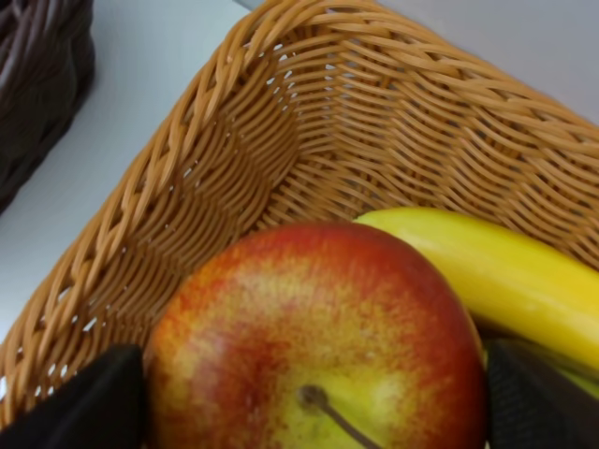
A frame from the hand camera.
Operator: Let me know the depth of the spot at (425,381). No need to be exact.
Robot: 10 cm
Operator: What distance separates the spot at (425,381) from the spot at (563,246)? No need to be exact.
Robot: 13 cm
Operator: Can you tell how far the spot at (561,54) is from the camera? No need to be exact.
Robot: 16 cm
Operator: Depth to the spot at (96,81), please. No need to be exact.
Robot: 26 cm
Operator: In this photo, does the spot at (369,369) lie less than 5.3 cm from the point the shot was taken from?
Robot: Nope
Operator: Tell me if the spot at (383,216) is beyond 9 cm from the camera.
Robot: Yep
